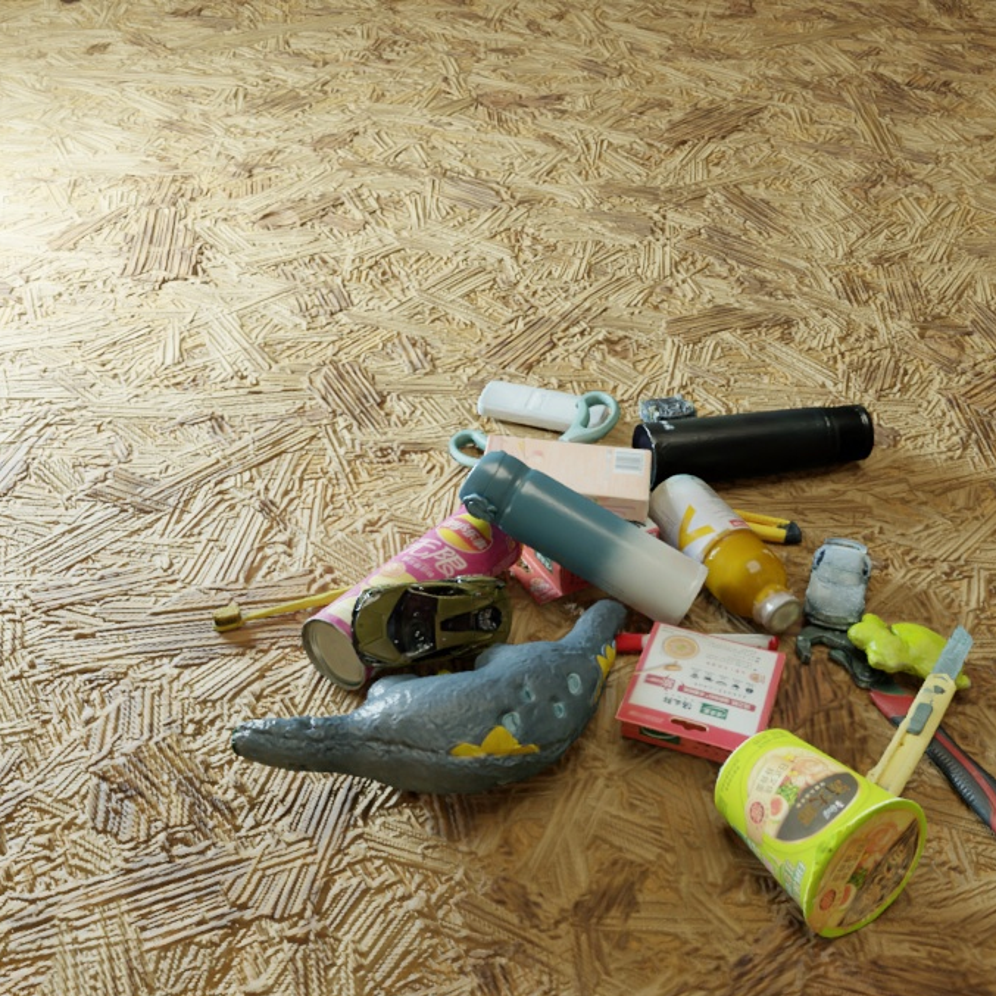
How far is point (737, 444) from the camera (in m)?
1.34
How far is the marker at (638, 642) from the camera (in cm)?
115.8
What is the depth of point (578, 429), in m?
1.35
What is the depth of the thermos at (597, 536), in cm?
115.8
